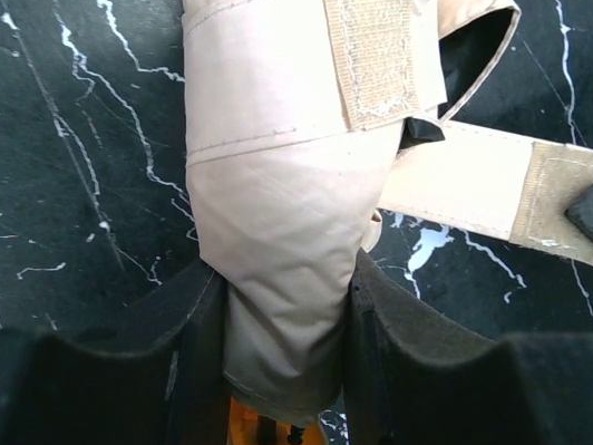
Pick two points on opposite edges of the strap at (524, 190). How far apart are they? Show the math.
Physical size ≈ 2.9 cm
Edges: (511, 241), (538, 140)
Size in pixels = √((538 - 511)² + (241 - 140)²) = 105 px
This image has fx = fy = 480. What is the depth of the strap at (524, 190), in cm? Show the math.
Depth = focal length × physical size / size in pixels = 480 × 2.9 / 105 = 13.3 cm
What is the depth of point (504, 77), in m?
0.160
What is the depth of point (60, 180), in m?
0.135
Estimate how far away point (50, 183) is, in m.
0.134
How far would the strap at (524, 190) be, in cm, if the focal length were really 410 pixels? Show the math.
Depth = focal length × physical size / size in pixels = 410 × 2.9 / 105 = 11.3 cm
